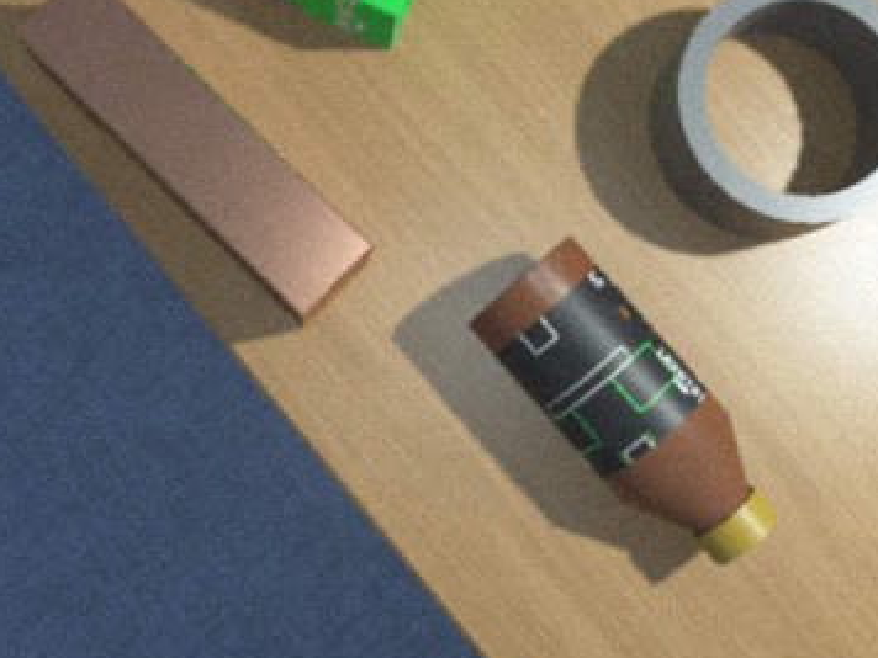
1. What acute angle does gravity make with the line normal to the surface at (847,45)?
90 deg
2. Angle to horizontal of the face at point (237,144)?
0 deg
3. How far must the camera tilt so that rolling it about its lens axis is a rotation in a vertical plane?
83 deg
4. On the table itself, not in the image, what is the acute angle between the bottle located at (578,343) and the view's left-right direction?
49 deg
